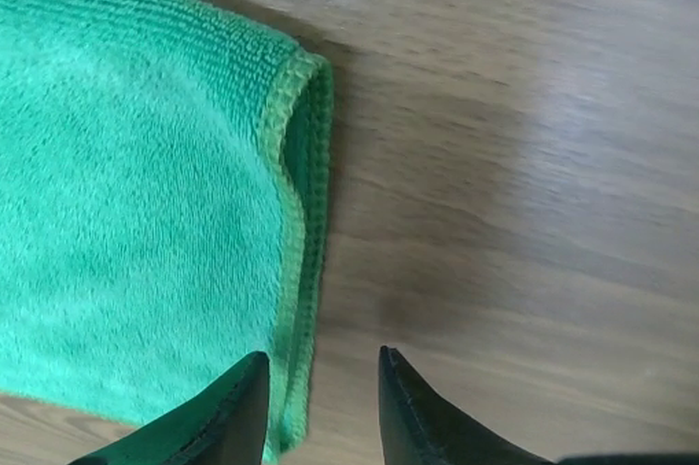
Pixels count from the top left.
What's the horizontal offset of the green towel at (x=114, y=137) from the tool tip in this view?
4.6 centimetres to the left
Project the fingertip-to-green towel vector onto the approach axis: how long is it?
2.5 centimetres
